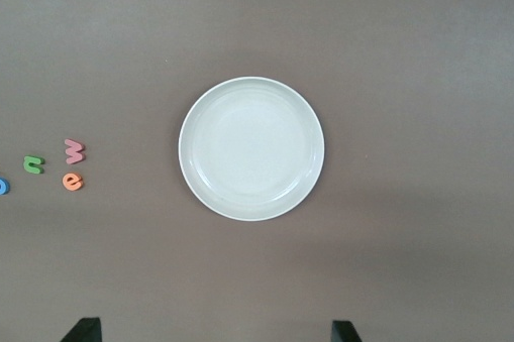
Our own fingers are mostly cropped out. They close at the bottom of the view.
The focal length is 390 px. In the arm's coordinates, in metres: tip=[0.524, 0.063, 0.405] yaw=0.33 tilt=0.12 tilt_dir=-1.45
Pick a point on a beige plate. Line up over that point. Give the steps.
Beige plate: pixel (251, 149)
Where the gripper would land: (242, 163)
Offset right in the image: about 0.014 m
Offset up in the image: about 0.020 m
Image right, in the arm's axes = (cos(yaw), sin(yaw)) = (cos(0.33), sin(0.33)) = (0.946, 0.324)
Image up, in the arm's axes = (-sin(yaw), cos(yaw)) = (-0.324, 0.946)
Move = offset right * image right + offset up * image up = 0.014 * (0.946, 0.324) + 0.020 * (-0.324, 0.946) = (0.007, 0.023) m
Goal = tip + move = (0.524, 0.063) + (0.007, 0.023) = (0.531, 0.086) m
Length of the move = sqrt(0.007^2 + 0.023^2) = 0.024 m
Lined up to begin with (within 0.02 m)? 0.024 >= 0.02, so no
